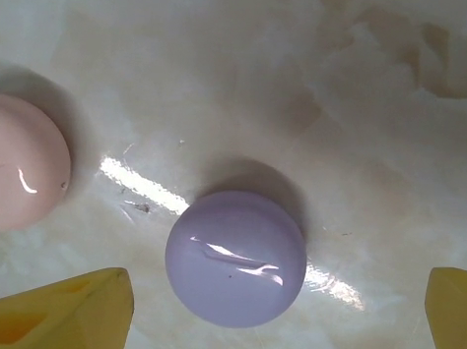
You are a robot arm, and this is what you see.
Depth to the purple disc near (235,259), please. -> approx. 0.125m
Figure out whether the purple disc near (235,259) lies left or right of the hand. -> left
